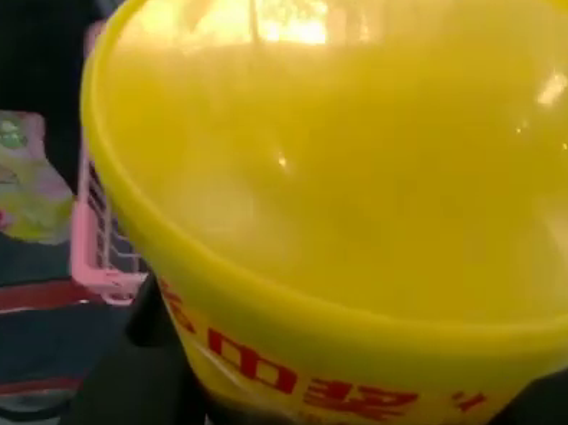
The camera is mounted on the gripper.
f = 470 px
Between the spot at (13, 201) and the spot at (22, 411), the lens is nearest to the spot at (13, 201).
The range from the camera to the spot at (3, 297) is 24.2 in.
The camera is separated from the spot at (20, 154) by 19.5 in.
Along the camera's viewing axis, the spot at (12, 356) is 37.4 in out.
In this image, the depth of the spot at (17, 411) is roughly 38.4 in.
